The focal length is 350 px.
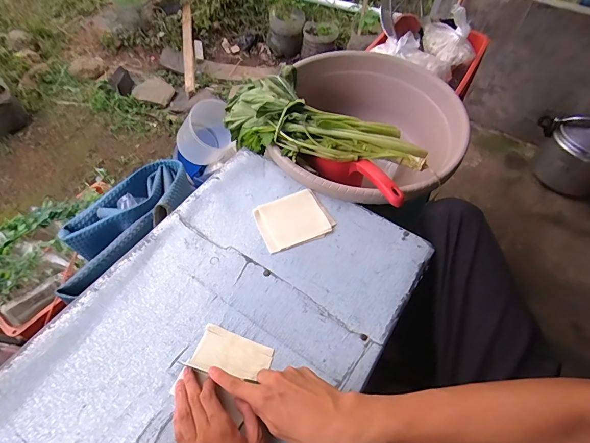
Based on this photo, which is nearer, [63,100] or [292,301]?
[292,301]

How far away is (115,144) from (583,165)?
2.384m

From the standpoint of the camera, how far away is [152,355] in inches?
19.05

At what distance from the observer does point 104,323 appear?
1.658ft

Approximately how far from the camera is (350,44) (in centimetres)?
213.0

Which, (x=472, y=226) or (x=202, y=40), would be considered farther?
(x=202, y=40)

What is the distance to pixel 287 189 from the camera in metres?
0.657

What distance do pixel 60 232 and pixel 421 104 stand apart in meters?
0.867

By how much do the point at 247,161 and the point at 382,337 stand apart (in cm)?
40.1

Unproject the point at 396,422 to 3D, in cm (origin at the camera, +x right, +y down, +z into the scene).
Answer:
(10.1, 20.0, 35.1)

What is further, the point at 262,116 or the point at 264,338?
the point at 262,116

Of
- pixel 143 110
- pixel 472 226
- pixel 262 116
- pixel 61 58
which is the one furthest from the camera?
pixel 61 58

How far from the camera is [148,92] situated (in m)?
2.017

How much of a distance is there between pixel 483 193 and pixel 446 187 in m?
0.182

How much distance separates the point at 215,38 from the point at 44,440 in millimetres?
2477

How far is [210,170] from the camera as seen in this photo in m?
1.039

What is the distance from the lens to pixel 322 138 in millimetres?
668

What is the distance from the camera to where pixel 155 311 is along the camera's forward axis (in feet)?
1.705

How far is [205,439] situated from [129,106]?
2.060 meters

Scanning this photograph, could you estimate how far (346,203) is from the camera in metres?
0.637

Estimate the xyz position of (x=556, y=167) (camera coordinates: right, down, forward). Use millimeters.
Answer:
(1236, -254, 1665)

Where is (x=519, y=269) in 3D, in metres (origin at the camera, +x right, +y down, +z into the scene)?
(0.940, 0.202, 1.476)

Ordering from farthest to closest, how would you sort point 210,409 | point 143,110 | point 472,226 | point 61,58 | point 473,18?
point 61,58, point 143,110, point 473,18, point 472,226, point 210,409
